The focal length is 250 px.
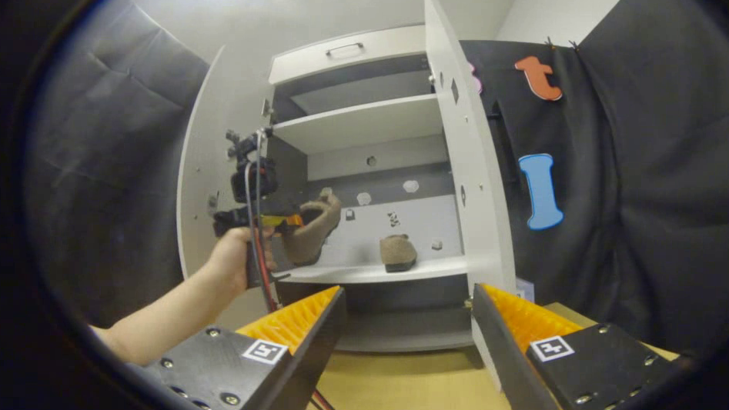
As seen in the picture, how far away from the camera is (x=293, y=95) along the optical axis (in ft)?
2.394

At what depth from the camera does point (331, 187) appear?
0.863m

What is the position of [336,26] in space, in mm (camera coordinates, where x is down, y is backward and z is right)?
(-1614, -1504, -312)

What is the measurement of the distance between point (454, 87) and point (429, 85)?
49.5 centimetres

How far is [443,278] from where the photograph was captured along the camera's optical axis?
28.34 inches

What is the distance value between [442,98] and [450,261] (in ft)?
1.417

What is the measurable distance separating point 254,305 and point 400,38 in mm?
877

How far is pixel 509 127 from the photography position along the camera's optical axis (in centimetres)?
76.1

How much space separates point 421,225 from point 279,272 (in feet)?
1.499

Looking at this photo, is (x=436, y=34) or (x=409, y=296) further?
(x=409, y=296)

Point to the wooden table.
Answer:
[407,397]

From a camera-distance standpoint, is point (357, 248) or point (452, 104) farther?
point (357, 248)

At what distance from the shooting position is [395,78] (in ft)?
2.228

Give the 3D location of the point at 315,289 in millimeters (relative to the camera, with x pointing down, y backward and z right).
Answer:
(322, -781, -174)

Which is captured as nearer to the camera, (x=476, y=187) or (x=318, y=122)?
(x=476, y=187)

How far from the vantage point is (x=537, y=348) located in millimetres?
60

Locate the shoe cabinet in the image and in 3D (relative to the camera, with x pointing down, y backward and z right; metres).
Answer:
(369, 158), at (-0.180, -0.838, 0.014)

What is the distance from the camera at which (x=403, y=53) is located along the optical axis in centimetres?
55.4

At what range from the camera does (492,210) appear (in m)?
0.227
